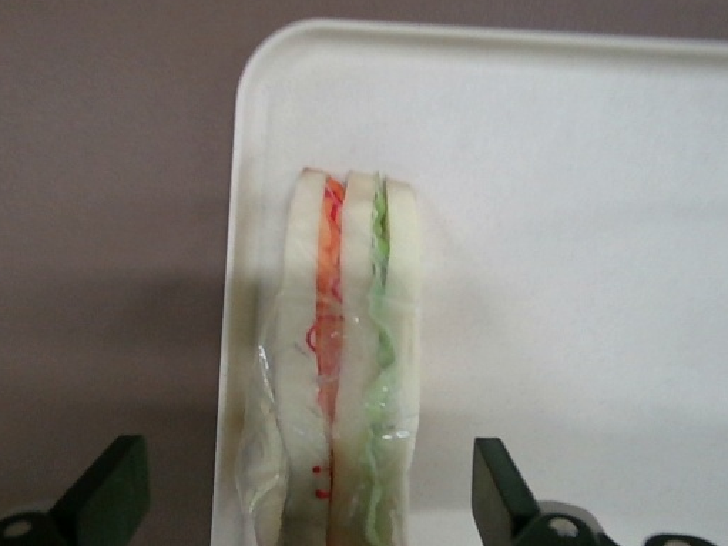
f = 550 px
Question: i need the depth for the cream tray near column 609, row 204
A rough figure will do. Tell me briefly.
Answer: Close to 224 mm.

Question: Distance, pixel column 554, row 156 to the sandwich near column 338, row 375? A rough figure will do. Tell me briefly.
Answer: My estimate is 124 mm.

Question: What's the z-distance of pixel column 392, row 414 from the camera? A rough figure will do. Tell me briefly.
Answer: It's 184 mm away.

Question: What's the depth to pixel column 466, row 358? A rough figure will do. Tell me briefly.
Answer: I'd say 237 mm.

Question: how far the cream tray near column 609, row 204 from pixel column 392, row 414
A rough figure will do. Tell me briefly.
Answer: roughly 123 mm

